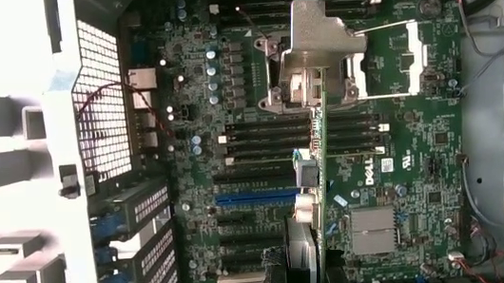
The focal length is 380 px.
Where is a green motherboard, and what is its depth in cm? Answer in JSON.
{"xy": [391, 186], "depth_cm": 36.6}
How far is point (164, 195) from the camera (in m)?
0.339
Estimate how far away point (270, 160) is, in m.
0.327
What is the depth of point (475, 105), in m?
0.377
